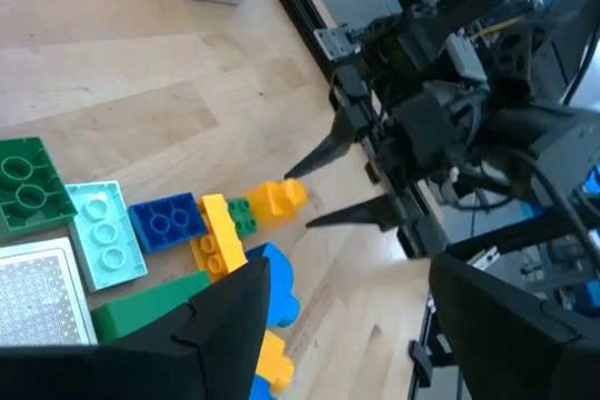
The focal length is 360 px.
### If the gripper needs to retreat from the blue brick near (168, 221), does it go left or right from the camera's viewpoint?
right

### Suppose someone pokes the blue brick near (168, 221) so it slides left in the picture; does it go toward the centre or away from the centre of the frame?
away from the centre

